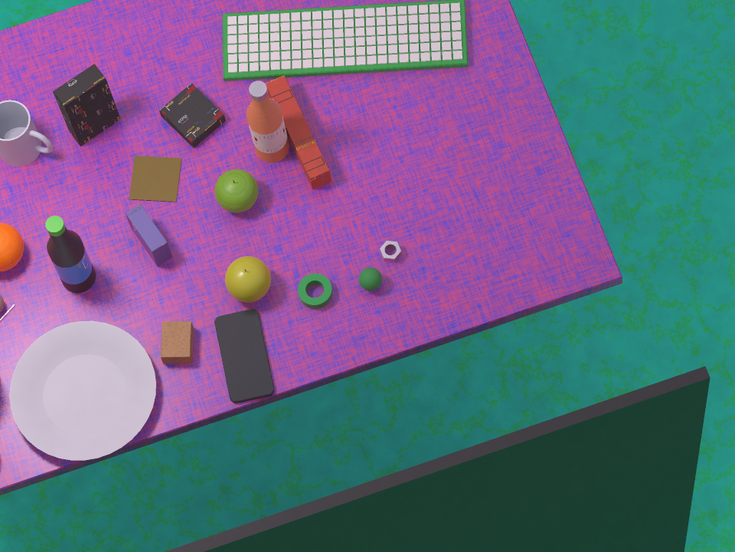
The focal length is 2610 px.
1. What is the true 3D distance from the keyboard @ [344, 40] to pixel [84, 325] (feet)?
2 ft.
2. What is the distance between the camera and pixel [380, 18] (feet)?
15 ft.
3. Next, the distance between pixel [511, 239] and pixel [269, 415]. I need it in feet.
4 ft.
4. Could you figure out which of pixel [269, 415] and the keyboard @ [344, 40] is farther away?
Pixel [269, 415].
5. What's the 3D distance pixel [9, 149] to pixel [380, 18] (feet)?
2 ft.
6. I'd like the distance from the camera to the plate @ [83, 390]. I need it in feet.
14 ft.
7. Straight-line distance, pixel [329, 179] to the plate @ [83, 390] (feet)?
2 ft.
